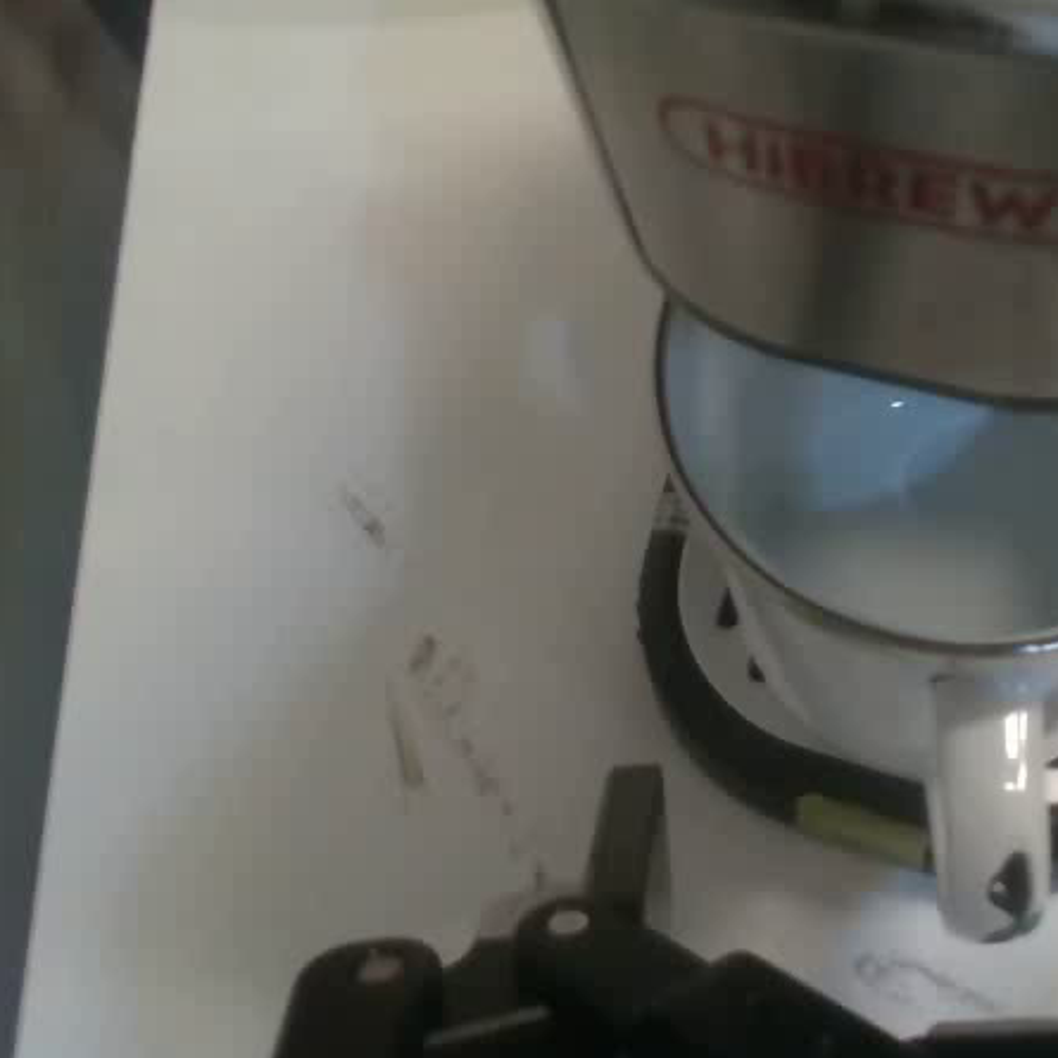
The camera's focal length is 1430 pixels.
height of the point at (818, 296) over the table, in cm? 16.4 cm.
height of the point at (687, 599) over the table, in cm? 2.1 cm.
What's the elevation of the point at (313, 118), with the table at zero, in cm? 0.0 cm.
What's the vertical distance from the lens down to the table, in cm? 26.5 cm.
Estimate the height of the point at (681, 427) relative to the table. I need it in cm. 9.9 cm.
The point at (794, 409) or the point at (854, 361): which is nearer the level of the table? The point at (794, 409).
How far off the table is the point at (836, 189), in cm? 18.0 cm.
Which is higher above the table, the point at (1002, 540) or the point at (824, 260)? The point at (824, 260).
